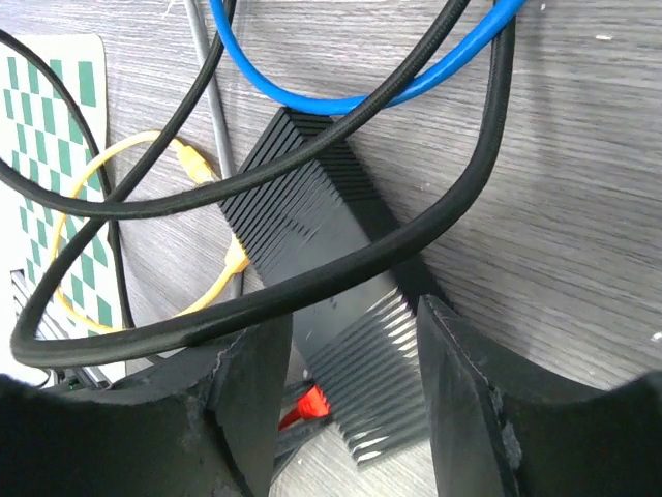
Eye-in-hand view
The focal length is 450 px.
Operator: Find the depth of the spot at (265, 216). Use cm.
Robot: 19.9
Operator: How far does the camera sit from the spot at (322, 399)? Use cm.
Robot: 20.6
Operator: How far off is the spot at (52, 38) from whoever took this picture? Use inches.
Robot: 17.2
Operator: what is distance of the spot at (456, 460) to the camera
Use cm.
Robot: 8.6
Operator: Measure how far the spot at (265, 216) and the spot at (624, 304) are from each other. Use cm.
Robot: 14.1
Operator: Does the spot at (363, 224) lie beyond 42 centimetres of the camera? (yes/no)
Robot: no
